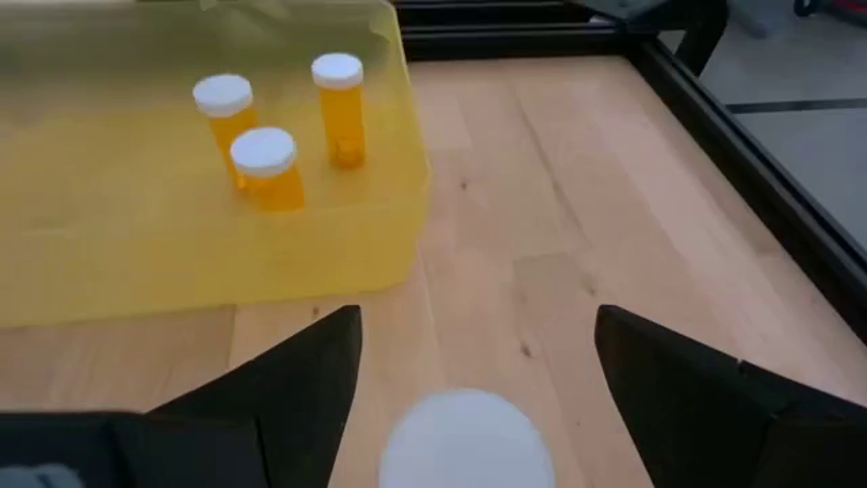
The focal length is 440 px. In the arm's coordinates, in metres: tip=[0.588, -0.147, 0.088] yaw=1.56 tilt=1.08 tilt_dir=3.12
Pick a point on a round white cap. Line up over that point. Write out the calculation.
Round white cap: pixel (465, 442)
Where the gripper would land: (454, 437)
Gap right in the image ≈ -0.002 m
Gap up in the image ≈ -0.022 m
Image right, in the arm's axes = (cos(yaw), sin(yaw)) = (cos(1.56), sin(1.56)) = (0.011, 1.000)
Image up, in the arm's axes = (-sin(yaw), cos(yaw)) = (-1.000, 0.011)
Move = gap right × image right + gap up × image up = -0.002 × (0.011, 1.000) + (-0.022) × (-1.000, 0.011) = (0.022, -0.002) m
New position = tip + move = (0.588, -0.147) + (0.022, -0.002) = (0.610, -0.149) m
Length of the move = √(0.022² + (-0.002)²) = 0.022 m
Already lined up (within 0.02 m)? 0.022 ≥ 0.02, so no
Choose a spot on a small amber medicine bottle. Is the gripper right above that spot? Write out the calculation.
Small amber medicine bottle: pixel (339, 72)
Where the gripper would land: (454, 437)
Gap right in the image ≈ -0.061 m
Gap up in the image ≈ 0.158 m
Image right, in the arm's axes = (cos(yaw), sin(yaw)) = (cos(1.56), sin(1.56)) = (0.011, 1.000)
Image up, in the arm's axes = (-sin(yaw), cos(yaw)) = (-1.000, 0.011)
Move = gap right × image right + gap up × image up = -0.061 × (0.011, 1.000) + 0.158 × (-1.000, 0.011) = (-0.159, -0.059) m
New position = tip + move = (0.588, -0.147) + (-0.159, -0.059) = (0.429, -0.206) m
Length of the move = √((-0.159)² + (-0.059)²) = 0.170 m
Lined up (within 0.02 m)? 0.170 ≥ 0.02, so no
